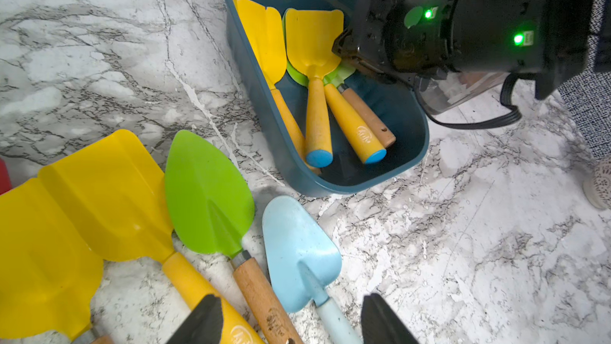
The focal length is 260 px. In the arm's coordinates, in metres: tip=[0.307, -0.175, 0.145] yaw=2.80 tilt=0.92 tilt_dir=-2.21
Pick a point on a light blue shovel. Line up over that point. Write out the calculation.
Light blue shovel: pixel (298, 251)
Going straight down, the gripper lands at: (228, 288)
Gap right in the image: about 0.060 m
Gap up in the image: about 0.028 m
Image right, in the arm's axes = (cos(yaw), sin(yaw)) = (cos(2.80), sin(2.80)) = (-0.942, 0.335)
Image up, in the arm's axes = (-sin(yaw), cos(yaw)) = (-0.335, -0.942)
Move = gap right * image right + gap up * image up = 0.060 * (-0.942, 0.335) + 0.028 * (-0.335, -0.942) = (-0.066, -0.006) m
New position = tip + move = (0.307, -0.175) + (-0.066, -0.006) = (0.241, -0.181) m
Length of the move = sqrt((-0.066)^2 + (-0.006)^2) = 0.066 m
Lined up already (within 0.02 m)? 0.066 >= 0.02, so no
